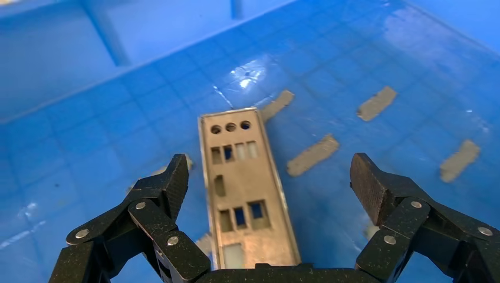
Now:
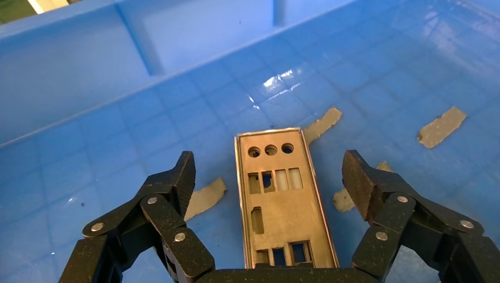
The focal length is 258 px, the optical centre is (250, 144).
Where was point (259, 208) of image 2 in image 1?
[221, 176]
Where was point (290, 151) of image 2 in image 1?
[248, 127]
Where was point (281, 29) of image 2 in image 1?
[240, 22]
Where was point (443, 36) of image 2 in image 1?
[380, 27]
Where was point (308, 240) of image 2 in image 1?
[263, 200]
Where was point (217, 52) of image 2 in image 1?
[181, 44]
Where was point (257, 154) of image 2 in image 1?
[219, 131]
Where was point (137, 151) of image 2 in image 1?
[106, 135]
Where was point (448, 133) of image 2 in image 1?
[382, 108]
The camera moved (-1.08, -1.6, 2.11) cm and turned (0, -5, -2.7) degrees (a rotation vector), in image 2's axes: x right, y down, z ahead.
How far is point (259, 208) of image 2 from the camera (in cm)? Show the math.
Same point in image 1: (221, 176)
Lens distortion: small
With the camera's turn undone = (221, 176) rotated by (0, 5, 2.7) degrees = (242, 175)
Shift in y = 175 - 208 = -33 px
Pixels from centre = 175 - 144 = 31 px
Depth = (focal length · move down - pixels from centre · move ahead) / shift = (258 · (-1.6) - 31 · 2.11) / (-33) = (-412.8 - 65.41) / (-33) = -478.21 / (-33) = 14.5 cm
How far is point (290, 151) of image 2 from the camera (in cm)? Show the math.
Same point in image 1: (248, 127)
Lens distortion: small
With the camera's turn undone = (248, 127) rotated by (0, 5, 2.7) degrees = (271, 127)
Shift in y = 127 - 151 = -24 px
Pixels from centre = 127 - 144 = -17 px
Depth = (focal length · move down - pixels from centre · move ahead) / shift = (258 · (-1.6) - (-17) · 2.11) / (-24) = (-412.8 - (-35.87)) / (-24) = -376.93 / (-24) = 15.7 cm
